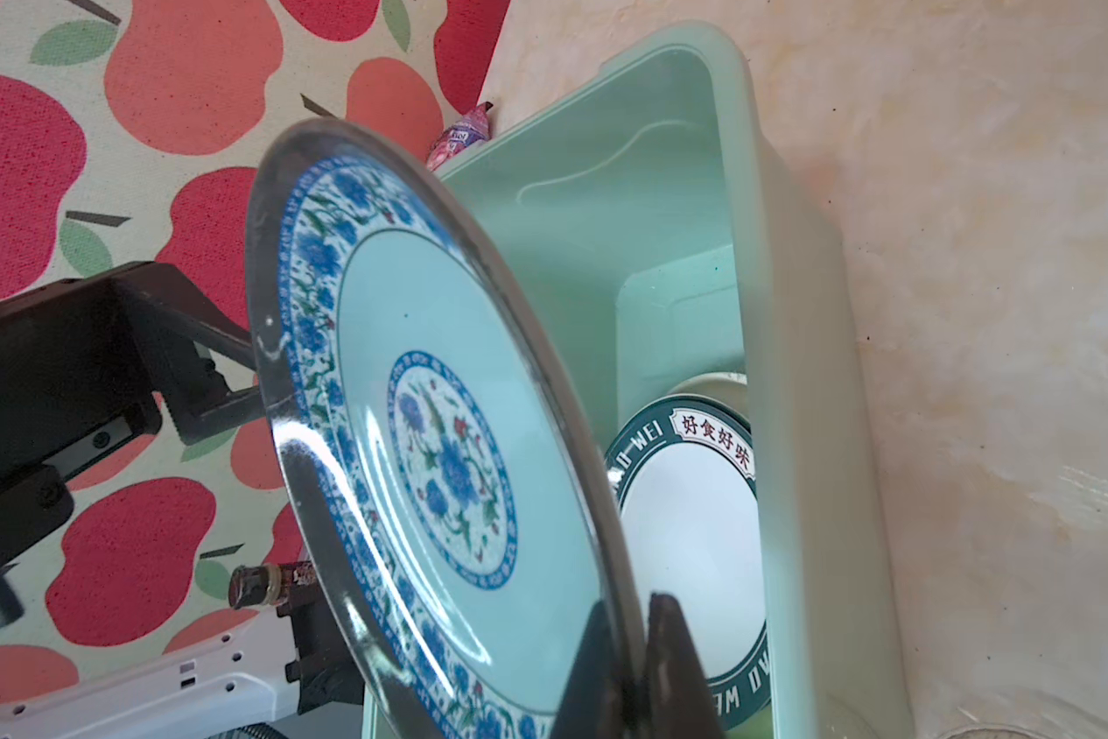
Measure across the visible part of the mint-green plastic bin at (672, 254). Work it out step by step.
True size ≈ 36.1 cm
Edge pixels: (581, 89), (910, 735)
Apparent size = √((910 - 581)² + (735 - 89)²) = 725 px
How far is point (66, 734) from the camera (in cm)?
36.7
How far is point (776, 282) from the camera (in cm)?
22.3
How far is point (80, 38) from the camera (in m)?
0.530
